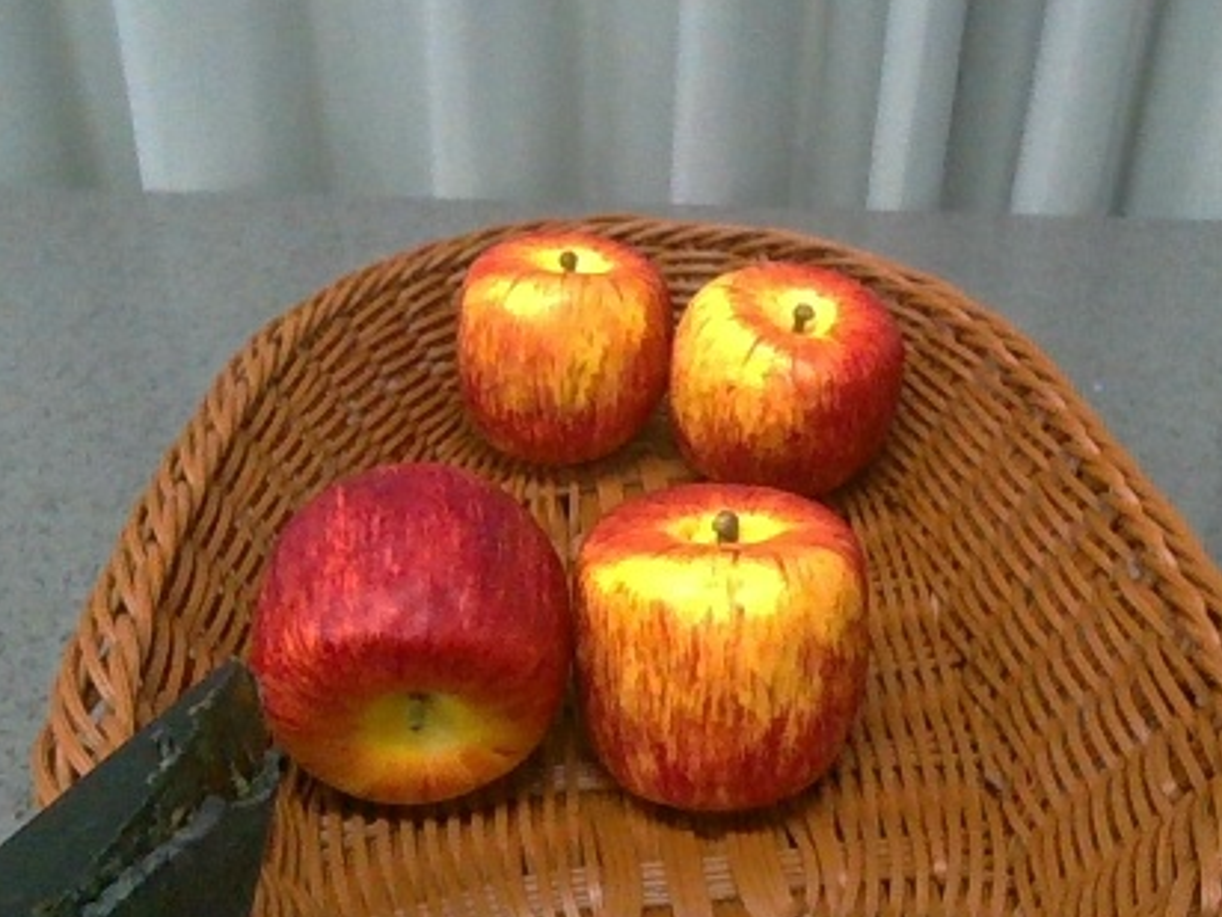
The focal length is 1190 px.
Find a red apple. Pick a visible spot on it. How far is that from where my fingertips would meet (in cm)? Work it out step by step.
Where the fingertips would meet: at (733, 676), depth ≈ 10.2 cm
Red apple: at (562, 342), depth ≈ 35.6 cm
Forward = object depth − fingertip depth = 35.6 − 10.2 = 25.4 cm
Right of the fingertips ≈ -2.9 cm
Down from the fingertips ≈ -4.7 cm
Distance = √(forward² + right² + down²) = √(25.4² + (-2.9)² + (-4.7)²) = 26.0 cm
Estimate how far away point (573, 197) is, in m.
0.704
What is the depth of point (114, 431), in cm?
43.7
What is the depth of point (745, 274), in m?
0.368
